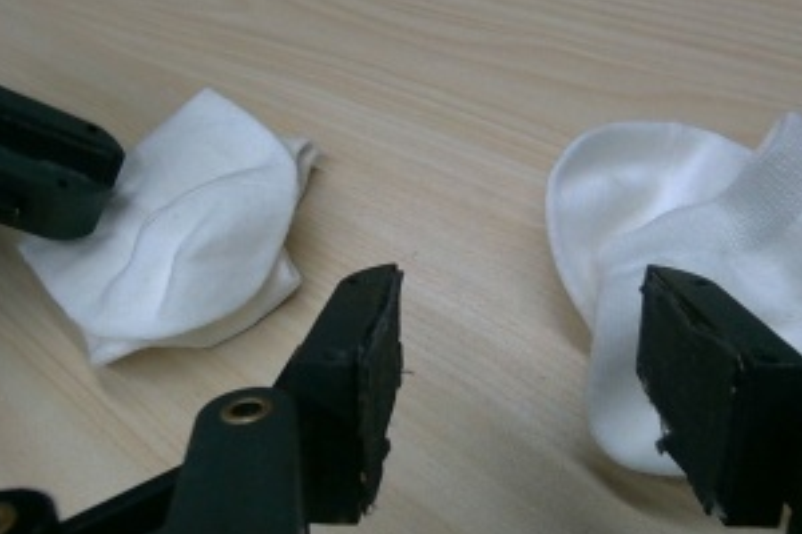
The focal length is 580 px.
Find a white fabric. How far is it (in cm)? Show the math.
Location: (180, 271)
Edges: (83, 331), (305, 141)
Apparent span = √((305 - 83)² + (331 - 141)²) = 292 px
Physical span ≈ 8.6 cm
Distance = focal length × physical span / apparent span = 580 × 8.6 / 292 = 17.1 cm
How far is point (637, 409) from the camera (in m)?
0.124
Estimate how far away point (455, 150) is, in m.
0.200
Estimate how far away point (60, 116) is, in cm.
17.8
